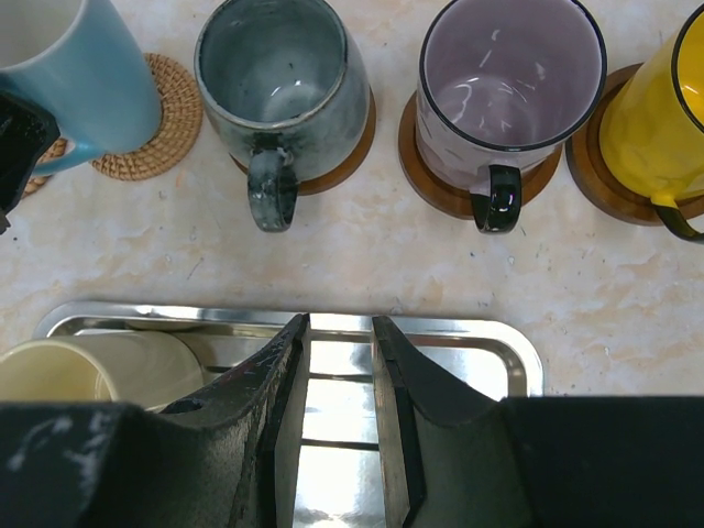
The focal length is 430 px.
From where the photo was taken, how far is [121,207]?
0.315 metres

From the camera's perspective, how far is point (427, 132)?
0.238 m

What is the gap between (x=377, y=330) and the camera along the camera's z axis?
0.128m

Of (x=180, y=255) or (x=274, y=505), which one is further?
(x=180, y=255)

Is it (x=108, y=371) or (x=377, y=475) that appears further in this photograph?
(x=377, y=475)

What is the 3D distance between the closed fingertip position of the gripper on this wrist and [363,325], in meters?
0.139

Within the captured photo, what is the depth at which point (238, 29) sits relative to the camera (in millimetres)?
237

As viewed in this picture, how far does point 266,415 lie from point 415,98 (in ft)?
0.886

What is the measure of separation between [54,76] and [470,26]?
21.1 centimetres

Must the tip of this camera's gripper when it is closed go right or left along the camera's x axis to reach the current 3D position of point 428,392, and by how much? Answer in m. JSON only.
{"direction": "right", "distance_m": 0.018}

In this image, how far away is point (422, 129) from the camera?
0.809 feet

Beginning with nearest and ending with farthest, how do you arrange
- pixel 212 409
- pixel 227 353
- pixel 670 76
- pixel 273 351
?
1. pixel 212 409
2. pixel 273 351
3. pixel 670 76
4. pixel 227 353

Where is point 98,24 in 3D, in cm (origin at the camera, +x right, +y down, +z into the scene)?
(-12.7, -12.2, 21.4)

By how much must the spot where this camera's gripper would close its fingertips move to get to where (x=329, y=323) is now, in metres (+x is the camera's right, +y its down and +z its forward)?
(-0.011, 0.017, 0.138)

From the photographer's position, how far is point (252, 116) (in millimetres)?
288

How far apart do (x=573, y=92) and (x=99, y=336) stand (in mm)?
286

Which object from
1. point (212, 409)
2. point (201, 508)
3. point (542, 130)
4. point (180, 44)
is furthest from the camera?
point (180, 44)

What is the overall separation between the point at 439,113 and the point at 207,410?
0.179 meters

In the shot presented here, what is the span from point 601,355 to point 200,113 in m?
0.323

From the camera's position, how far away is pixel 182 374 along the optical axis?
0.863ft

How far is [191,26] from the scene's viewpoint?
326mm

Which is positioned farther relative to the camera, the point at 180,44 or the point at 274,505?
the point at 180,44

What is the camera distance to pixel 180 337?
300 millimetres

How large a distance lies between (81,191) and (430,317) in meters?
0.272

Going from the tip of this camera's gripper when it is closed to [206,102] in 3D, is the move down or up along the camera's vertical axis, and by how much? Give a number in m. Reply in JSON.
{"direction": "up", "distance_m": 0.104}

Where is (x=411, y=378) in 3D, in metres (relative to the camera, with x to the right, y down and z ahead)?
(0.013, 0.023, 0.090)

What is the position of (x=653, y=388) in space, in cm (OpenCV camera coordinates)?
(19.4, 7.8, 27.3)
